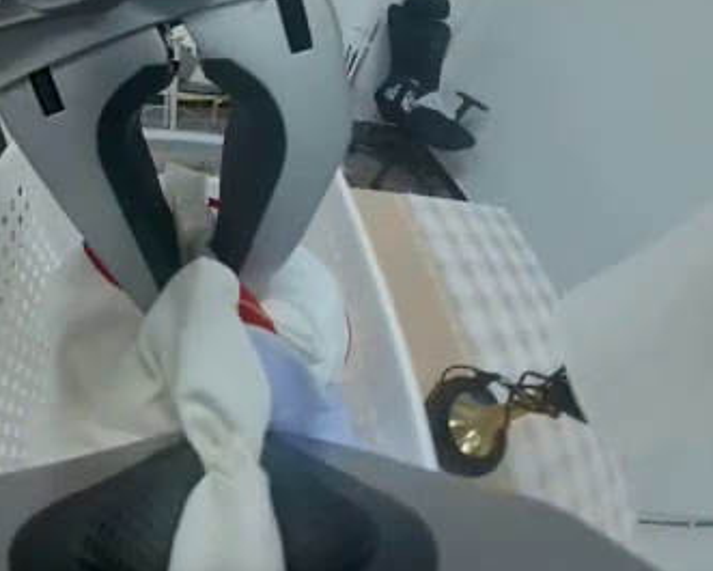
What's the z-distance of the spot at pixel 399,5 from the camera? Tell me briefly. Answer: From where the picture was taken, the spot at pixel 399,5 is about 1.606m away.
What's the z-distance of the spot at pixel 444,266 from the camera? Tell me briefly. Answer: From where the picture was taken, the spot at pixel 444,266 is about 0.591m away.
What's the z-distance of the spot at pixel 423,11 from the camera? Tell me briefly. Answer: From where the picture was taken, the spot at pixel 423,11 is about 1.627m away.
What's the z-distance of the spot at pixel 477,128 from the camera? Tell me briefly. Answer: From where the picture was taken, the spot at pixel 477,128 is about 2.026m away.
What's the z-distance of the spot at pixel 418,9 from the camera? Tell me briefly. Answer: From where the picture was taken, the spot at pixel 418,9 is about 1.615m away.
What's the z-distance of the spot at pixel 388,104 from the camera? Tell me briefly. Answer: From where the picture was taken, the spot at pixel 388,104 is about 1.827m away.
